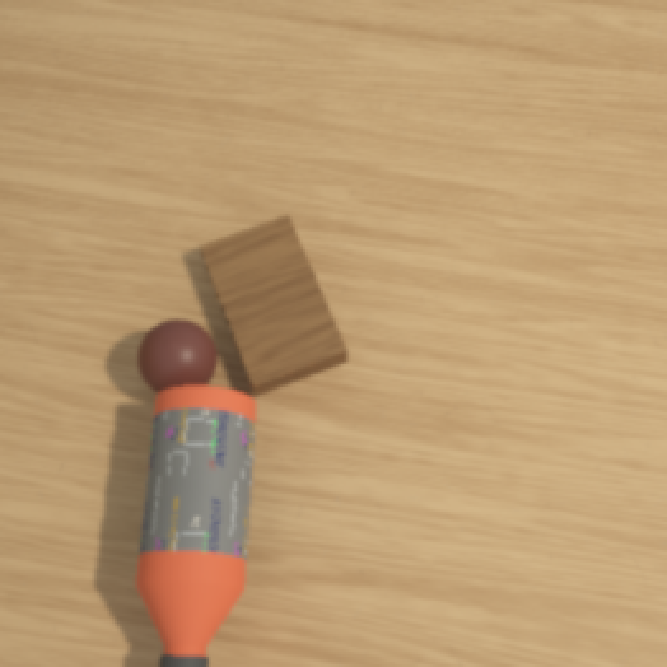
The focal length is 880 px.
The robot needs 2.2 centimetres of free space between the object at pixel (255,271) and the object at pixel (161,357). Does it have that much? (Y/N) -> N
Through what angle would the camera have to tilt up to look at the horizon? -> 68°
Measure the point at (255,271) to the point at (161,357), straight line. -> 10.5 centimetres
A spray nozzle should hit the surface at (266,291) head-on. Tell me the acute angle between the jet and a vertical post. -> 0°
